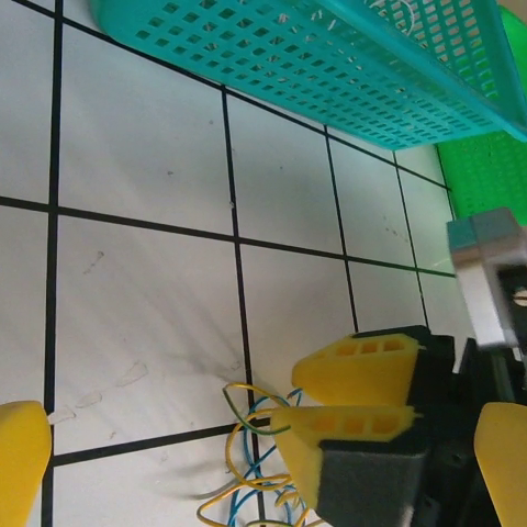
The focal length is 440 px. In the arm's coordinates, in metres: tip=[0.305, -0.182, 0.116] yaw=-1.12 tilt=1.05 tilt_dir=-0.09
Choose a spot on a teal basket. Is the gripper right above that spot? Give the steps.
Teal basket: pixel (345, 66)
Spot straight below the gripper: (77, 428)
Error right in the picture: about 0.091 m
Error up in the picture: about 0.189 m
Picture right, in the arm's axes = (cos(yaw), sin(yaw)) = (cos(-1.12), sin(-1.12)) = (0.436, -0.900)
Picture up, in the arm's axes = (-sin(yaw), cos(yaw)) = (0.900, 0.436)
Move = error right * picture right + error up * picture up = 0.091 * (0.436, -0.900) + 0.189 * (0.900, 0.436) = (0.210, 0.001) m
Target = tip + move = (0.305, -0.182) + (0.210, 0.001) = (0.515, -0.181) m
Distance to move = sqrt(0.210^2 + 0.001^2) = 0.210 m
Lined up (within 0.02 m)? 0.210 >= 0.02, so no
